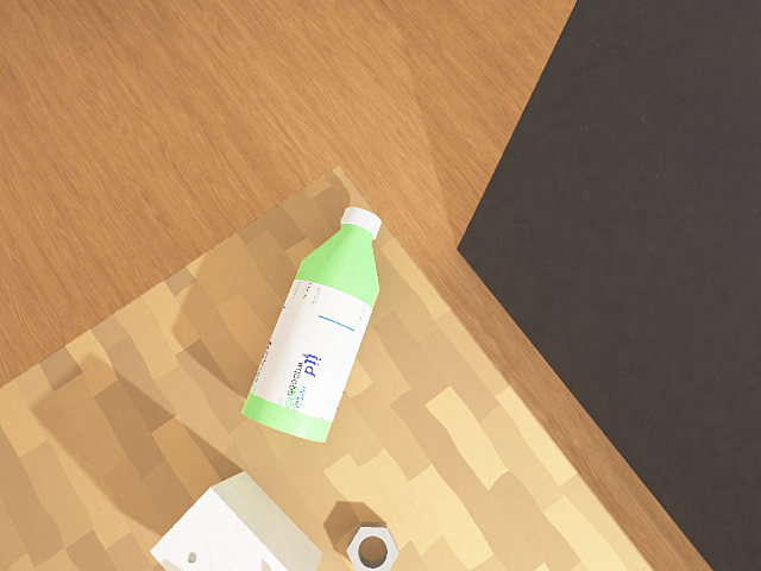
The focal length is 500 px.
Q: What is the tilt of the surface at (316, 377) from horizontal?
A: about 27°
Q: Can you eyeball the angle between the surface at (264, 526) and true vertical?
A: about 0°
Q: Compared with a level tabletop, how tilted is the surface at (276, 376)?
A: about 23°
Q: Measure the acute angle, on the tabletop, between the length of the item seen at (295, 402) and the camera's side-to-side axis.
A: about 71°
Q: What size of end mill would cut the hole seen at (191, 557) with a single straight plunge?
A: about 0.006 m
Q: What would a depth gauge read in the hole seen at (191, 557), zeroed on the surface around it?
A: about 0.004 m
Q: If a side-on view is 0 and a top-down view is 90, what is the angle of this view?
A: about 76°
